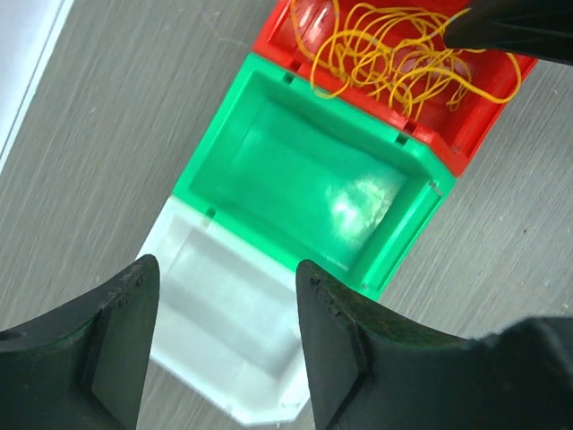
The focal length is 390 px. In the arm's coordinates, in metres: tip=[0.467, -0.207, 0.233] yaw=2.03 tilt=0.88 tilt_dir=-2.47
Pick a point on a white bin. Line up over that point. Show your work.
White bin: at (237, 331)
Going straight down, the gripper lands at: (278, 236)
Error right in the picture ≈ -0.044 m
Error up in the picture ≈ -0.096 m
Picture right, in the arm's axes = (cos(yaw), sin(yaw)) = (cos(2.03), sin(2.03)) = (-0.443, 0.896)
Picture up, in the arm's axes = (-sin(yaw), cos(yaw)) = (-0.896, -0.443)
Move = error right * picture right + error up * picture up = -0.044 * (-0.443, 0.896) + (-0.096) * (-0.896, -0.443) = (0.106, 0.003) m
Goal = tip + move = (0.467, -0.207) + (0.106, 0.003) = (0.573, -0.204) m
Length of the move = sqrt(0.106^2 + 0.003^2) = 0.106 m
Lined up already (within 0.02 m)? 0.106 >= 0.02, so no
